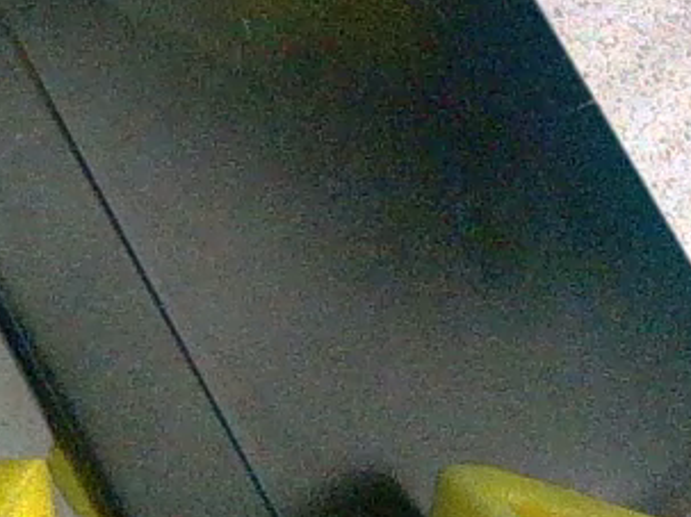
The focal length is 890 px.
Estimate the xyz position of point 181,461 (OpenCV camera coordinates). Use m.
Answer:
(-0.016, 0.019, 0.085)

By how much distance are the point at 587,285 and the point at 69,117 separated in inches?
2.65

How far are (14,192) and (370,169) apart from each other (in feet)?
0.136

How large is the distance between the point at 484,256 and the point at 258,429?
0.120ft

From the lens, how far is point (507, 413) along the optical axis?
10.6 cm

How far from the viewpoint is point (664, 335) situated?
0.121 m

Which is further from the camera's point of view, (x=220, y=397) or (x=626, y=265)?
(x=626, y=265)

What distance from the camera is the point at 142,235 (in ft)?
0.291

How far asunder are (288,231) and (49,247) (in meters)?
0.026

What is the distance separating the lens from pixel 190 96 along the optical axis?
95mm

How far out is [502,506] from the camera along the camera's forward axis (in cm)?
8.2

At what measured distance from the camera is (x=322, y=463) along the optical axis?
9.3cm

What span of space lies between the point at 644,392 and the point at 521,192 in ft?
0.095

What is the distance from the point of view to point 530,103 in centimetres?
12.0

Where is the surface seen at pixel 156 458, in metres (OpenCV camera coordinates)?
(-0.018, 0.019, 0.084)

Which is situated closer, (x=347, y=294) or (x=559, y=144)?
(x=347, y=294)

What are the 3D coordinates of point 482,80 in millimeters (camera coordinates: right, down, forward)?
(17, -23, 116)

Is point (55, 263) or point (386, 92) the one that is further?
point (386, 92)

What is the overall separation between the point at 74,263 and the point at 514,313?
2.09 inches

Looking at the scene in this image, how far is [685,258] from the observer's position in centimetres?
12.7

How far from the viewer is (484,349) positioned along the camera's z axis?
0.349 ft
